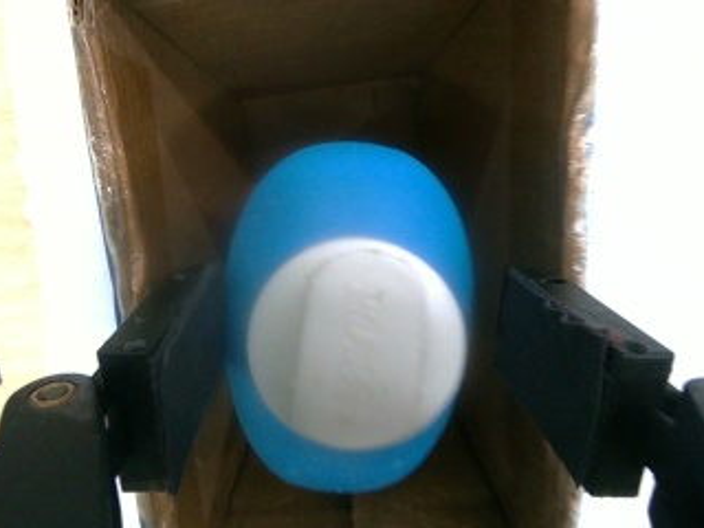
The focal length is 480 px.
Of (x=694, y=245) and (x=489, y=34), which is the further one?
(x=694, y=245)

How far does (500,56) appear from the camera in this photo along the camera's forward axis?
13.3cm

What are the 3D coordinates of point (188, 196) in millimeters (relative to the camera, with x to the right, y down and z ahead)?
(-48, -20, 136)

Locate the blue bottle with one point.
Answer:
[350,331]

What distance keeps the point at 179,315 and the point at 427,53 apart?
0.171 meters

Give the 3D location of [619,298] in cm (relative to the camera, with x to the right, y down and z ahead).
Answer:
(14.7, 1.9, 27.5)

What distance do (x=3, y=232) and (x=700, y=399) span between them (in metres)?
0.332

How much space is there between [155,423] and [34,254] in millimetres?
269

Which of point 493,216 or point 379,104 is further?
point 379,104

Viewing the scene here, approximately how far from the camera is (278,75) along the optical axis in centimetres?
20.0

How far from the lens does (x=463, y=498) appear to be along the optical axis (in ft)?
0.476

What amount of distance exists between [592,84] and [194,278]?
8.5 centimetres

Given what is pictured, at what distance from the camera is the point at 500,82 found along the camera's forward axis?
133mm

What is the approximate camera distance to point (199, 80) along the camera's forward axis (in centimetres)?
16.1

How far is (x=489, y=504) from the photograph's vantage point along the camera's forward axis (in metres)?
0.143

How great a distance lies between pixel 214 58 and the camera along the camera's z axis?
0.158 meters

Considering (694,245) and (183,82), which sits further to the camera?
(694,245)

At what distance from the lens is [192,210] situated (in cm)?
13.6
